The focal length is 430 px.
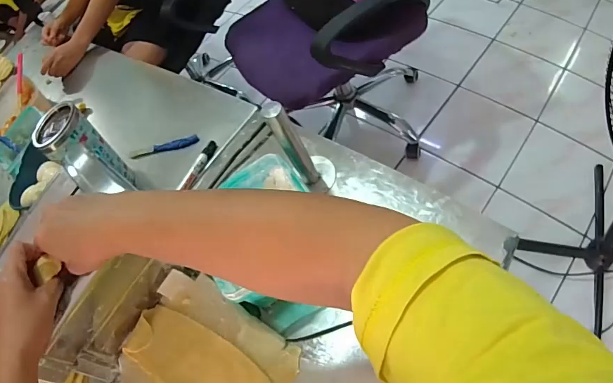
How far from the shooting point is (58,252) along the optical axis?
338mm

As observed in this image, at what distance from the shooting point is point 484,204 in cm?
115.2

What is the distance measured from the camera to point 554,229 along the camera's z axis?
103.9 centimetres

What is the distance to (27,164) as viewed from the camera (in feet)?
2.332

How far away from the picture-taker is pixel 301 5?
1.097 metres

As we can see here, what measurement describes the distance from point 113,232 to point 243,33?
98.9cm

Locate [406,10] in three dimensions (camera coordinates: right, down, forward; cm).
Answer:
(24.0, -45.3, 98.6)

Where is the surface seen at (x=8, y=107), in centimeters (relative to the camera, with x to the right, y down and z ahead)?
(-84.3, -25.9, 99.8)

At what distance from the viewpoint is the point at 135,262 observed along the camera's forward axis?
42.7cm

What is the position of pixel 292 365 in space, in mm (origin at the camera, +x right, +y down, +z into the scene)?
(-18, 200, 472)

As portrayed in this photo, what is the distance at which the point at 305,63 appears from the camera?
1.002 metres

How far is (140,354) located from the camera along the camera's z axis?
46.4cm

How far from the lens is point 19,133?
81.8 cm
